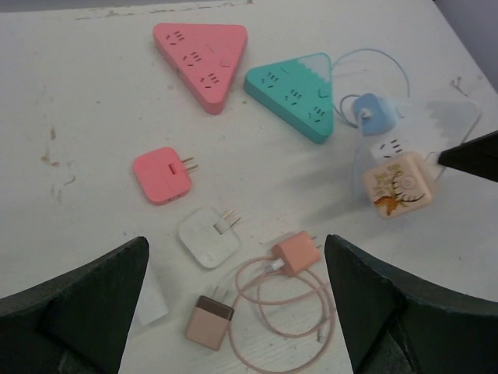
How wide does the pink charger at 163,177 measure (inches)? Digits only.
=> 2
how wide would u say the white plug at 210,238 is
Report lengths in inches. Digits only.
=> 2
Would the beige cube socket at 401,186 go between two walls 3.9 inches apart? Write 1 for yes and 0 for no.
=> 1
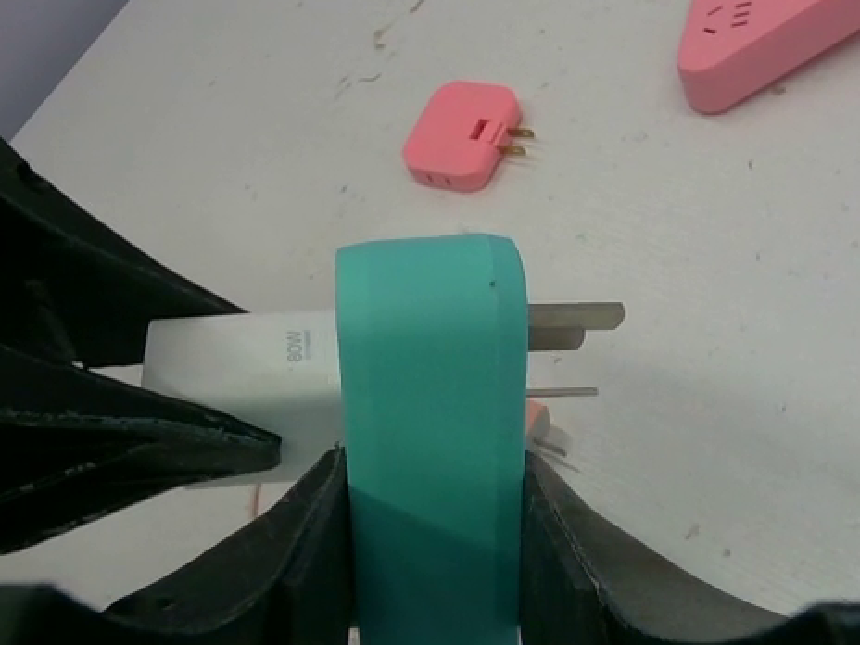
How wide does the small pink plug at 464,128 measure (inches)? Digits only.
=> 3
